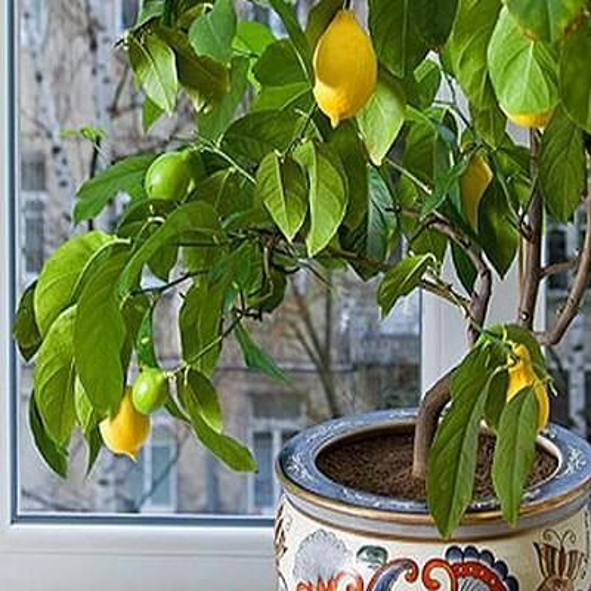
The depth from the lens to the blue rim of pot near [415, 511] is 5.6 ft.
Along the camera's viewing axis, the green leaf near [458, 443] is 5.2 ft out.
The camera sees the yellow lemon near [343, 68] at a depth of 4.9 ft.
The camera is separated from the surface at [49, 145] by 7.3 ft.
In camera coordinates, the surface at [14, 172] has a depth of 7.2 ft.
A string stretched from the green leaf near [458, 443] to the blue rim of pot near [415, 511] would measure 0.5 ft.
